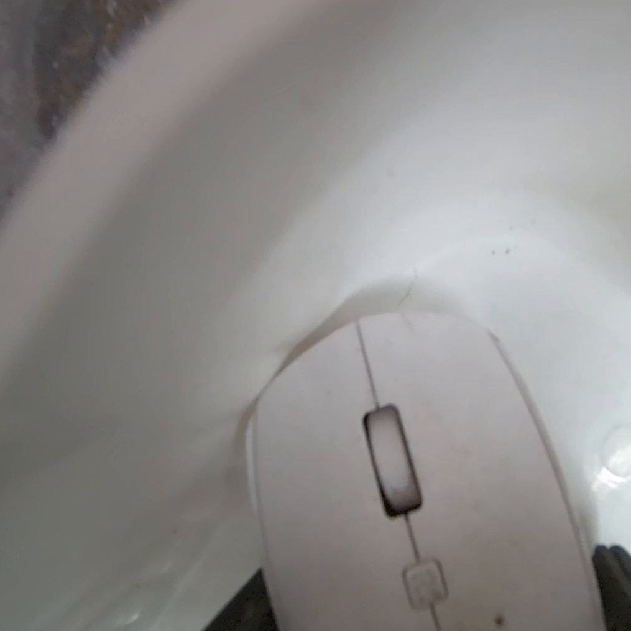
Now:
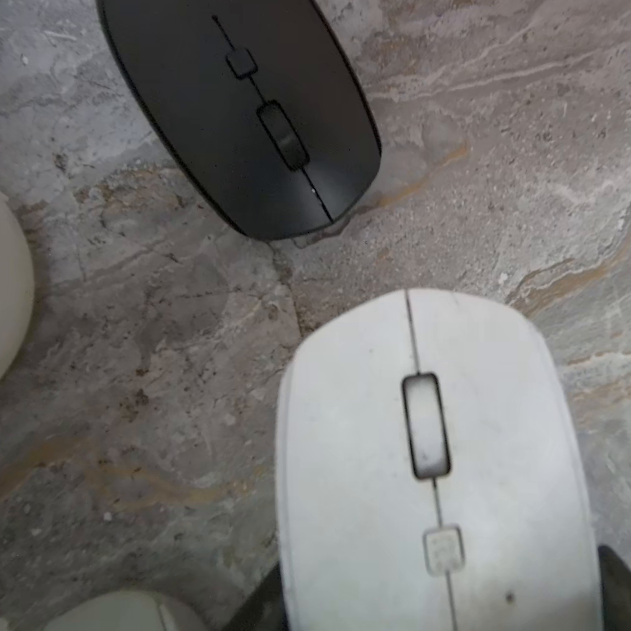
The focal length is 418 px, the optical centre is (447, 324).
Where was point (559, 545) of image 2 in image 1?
moved
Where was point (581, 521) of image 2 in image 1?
moved
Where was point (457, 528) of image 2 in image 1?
moved
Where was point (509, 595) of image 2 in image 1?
moved
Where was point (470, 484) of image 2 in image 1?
moved
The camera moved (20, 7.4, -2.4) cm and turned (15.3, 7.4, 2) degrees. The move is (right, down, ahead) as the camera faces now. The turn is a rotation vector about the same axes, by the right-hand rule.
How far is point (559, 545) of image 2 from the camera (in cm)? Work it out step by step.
Match in image 1: it moved, so can't triangulate
Depth by eye ~ 7.1 cm
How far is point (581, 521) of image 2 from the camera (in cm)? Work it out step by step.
Match in image 1: it moved, so can't triangulate
Depth by eye ~ 7.3 cm
